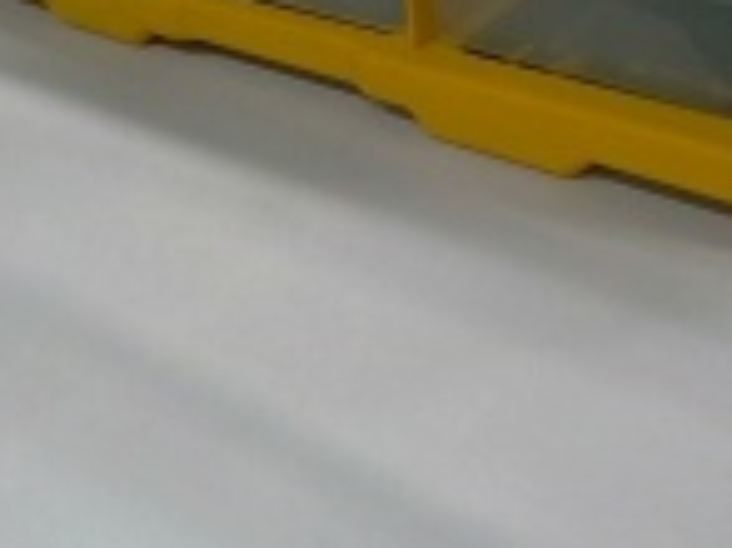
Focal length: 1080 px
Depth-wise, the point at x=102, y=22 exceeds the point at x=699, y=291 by 158 millimetres.
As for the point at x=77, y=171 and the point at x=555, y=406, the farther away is the point at x=77, y=171.
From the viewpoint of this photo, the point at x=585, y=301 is 261 millimetres away.
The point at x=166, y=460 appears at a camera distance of 236 millimetres.
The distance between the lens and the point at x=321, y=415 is 241 millimetres.
